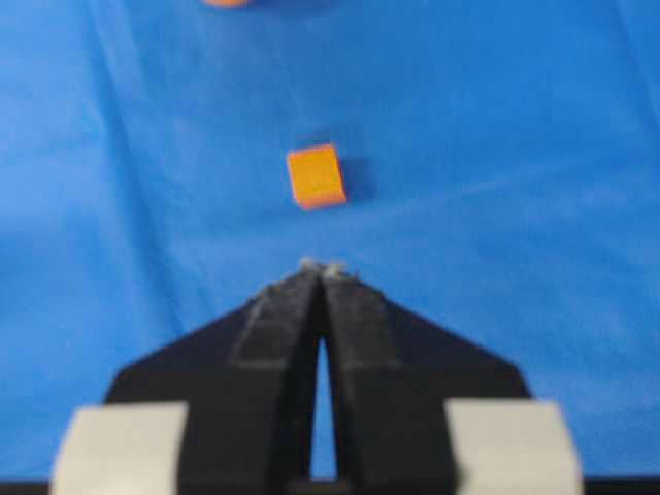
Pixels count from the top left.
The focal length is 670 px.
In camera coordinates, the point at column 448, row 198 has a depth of 14.2 in.
